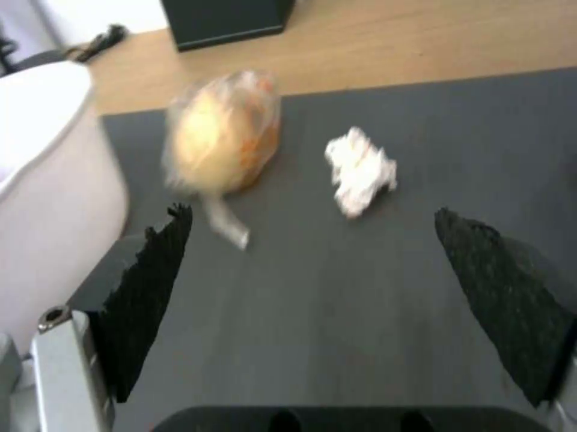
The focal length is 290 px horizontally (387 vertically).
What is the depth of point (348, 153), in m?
0.218
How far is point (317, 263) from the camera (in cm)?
19.4
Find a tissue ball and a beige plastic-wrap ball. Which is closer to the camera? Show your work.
Tissue ball: at (360, 169), depth ≈ 21.1 cm
Beige plastic-wrap ball: at (223, 135), depth ≈ 23.9 cm
Depths: 21.1 < 23.9
Closer: tissue ball
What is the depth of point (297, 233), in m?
0.212
